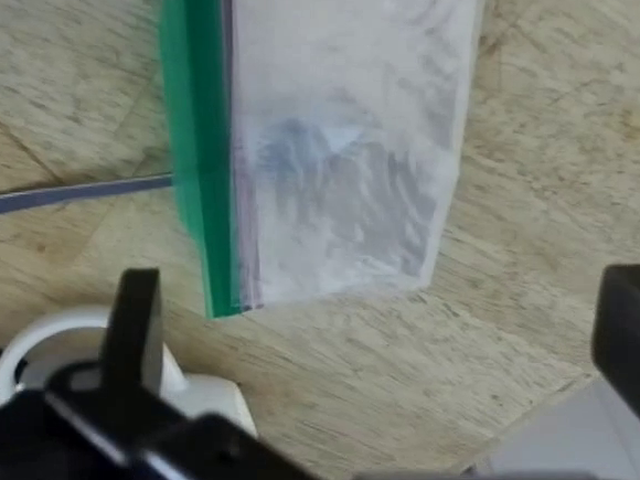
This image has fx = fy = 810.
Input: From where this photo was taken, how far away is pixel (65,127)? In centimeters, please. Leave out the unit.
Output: 27
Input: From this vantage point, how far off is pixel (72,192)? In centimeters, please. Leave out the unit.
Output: 28
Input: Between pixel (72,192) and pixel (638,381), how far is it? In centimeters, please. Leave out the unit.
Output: 20
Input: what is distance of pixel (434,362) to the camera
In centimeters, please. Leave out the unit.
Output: 37
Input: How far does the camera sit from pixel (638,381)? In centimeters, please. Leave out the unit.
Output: 15
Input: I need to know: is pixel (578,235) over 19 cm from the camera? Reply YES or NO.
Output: YES
